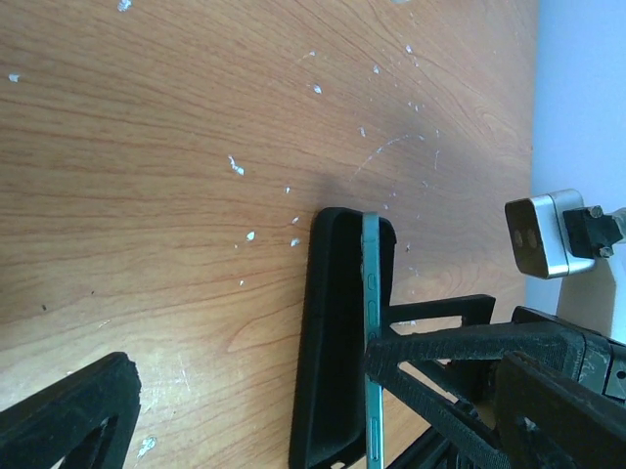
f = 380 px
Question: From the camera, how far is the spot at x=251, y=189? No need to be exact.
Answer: ~17 centimeters.

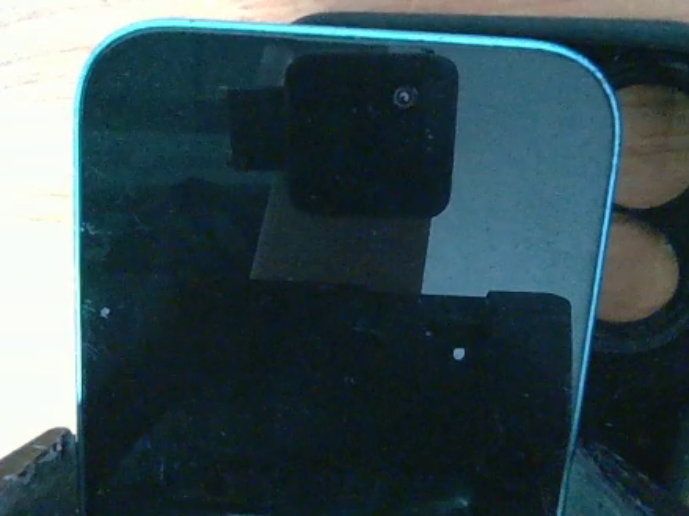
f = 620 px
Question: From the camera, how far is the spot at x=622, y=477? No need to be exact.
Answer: ~8 centimeters.

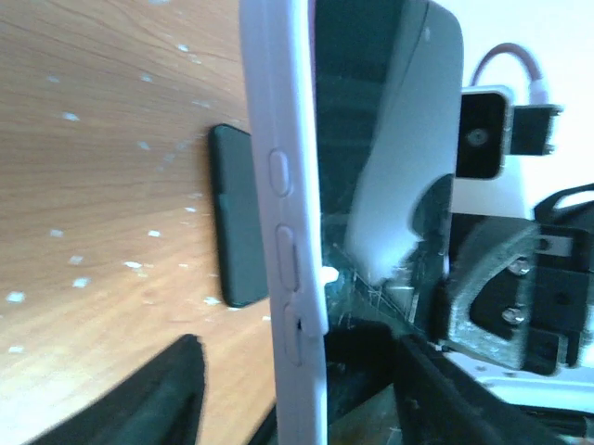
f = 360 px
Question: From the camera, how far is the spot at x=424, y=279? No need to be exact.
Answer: ~11 centimeters.

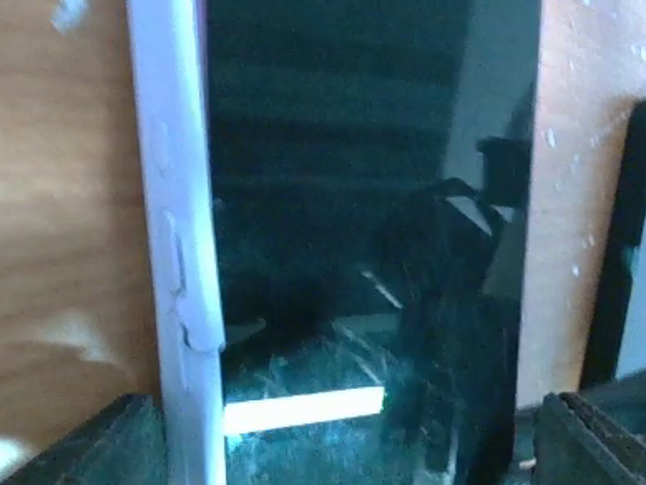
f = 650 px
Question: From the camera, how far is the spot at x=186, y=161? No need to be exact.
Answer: ~8 centimeters.

